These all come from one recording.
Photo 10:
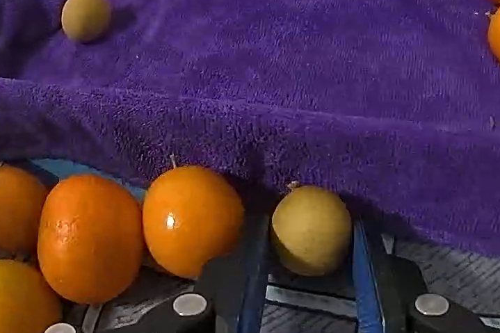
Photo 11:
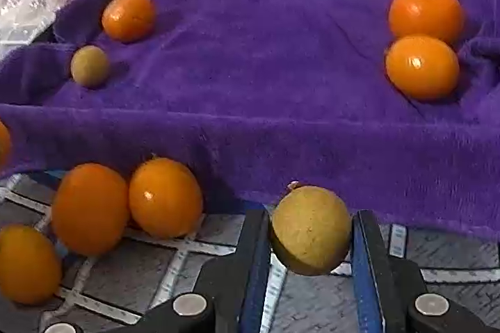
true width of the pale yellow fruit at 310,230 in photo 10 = 22 millimetres
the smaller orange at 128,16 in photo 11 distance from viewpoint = 286 millimetres
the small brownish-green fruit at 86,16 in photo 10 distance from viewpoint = 188 millimetres
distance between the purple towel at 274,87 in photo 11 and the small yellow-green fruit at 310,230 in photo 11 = 135 millimetres
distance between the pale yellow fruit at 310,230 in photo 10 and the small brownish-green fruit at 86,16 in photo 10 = 158 millimetres
